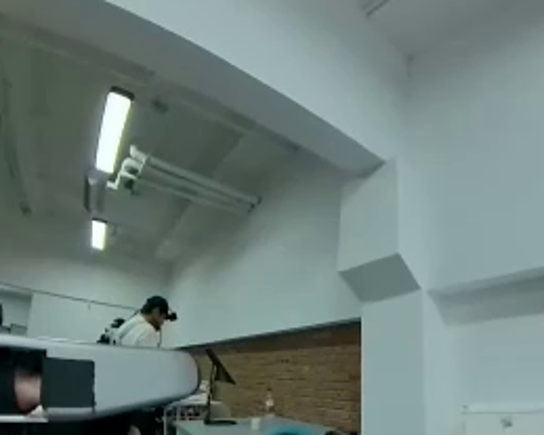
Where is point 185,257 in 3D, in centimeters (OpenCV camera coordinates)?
(-142.6, 61.6, 559.7)

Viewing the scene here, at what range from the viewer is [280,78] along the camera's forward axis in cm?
131.6

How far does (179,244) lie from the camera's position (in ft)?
17.46

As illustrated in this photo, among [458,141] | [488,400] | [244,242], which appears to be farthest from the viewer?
[244,242]

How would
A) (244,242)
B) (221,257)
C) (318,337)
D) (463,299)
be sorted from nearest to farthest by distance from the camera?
(463,299) < (318,337) < (244,242) < (221,257)

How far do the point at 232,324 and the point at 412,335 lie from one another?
2222 millimetres

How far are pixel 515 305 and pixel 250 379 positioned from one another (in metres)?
2.42

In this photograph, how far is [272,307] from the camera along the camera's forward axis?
2.49 meters

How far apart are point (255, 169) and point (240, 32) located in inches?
86.11

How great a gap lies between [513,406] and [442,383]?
13.16 inches

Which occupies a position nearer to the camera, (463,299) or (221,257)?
(463,299)

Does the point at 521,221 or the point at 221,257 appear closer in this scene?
the point at 521,221

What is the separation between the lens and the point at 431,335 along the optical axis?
1.15 metres

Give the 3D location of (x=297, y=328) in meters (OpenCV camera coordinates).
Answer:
(0.141, 0.754, 2.150)

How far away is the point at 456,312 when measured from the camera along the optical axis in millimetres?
1207

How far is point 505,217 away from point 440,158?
0.52m

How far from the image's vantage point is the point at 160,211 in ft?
14.51

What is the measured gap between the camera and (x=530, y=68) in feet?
3.77

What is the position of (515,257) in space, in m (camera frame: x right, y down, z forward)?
(0.860, 0.108, 0.915)

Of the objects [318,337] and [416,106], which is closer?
[416,106]

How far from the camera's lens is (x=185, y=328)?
455.3 cm

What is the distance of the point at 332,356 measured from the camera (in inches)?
74.44

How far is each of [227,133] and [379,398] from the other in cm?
258.8
